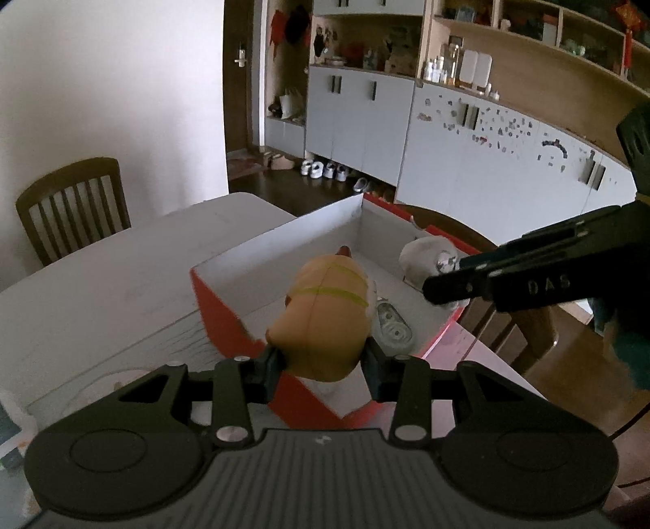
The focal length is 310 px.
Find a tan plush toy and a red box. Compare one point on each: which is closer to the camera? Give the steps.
Tan plush toy: at (325, 317), depth ≈ 13.1 cm
Red box: at (215, 309), depth ≈ 27.9 cm
Comparison: 13.1 < 27.9
Closer: tan plush toy
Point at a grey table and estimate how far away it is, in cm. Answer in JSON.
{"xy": [100, 285], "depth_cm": 40.1}
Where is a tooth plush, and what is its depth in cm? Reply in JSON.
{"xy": [422, 260], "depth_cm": 19.5}
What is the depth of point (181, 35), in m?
0.809
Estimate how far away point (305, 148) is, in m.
2.612
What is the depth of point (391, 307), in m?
0.392
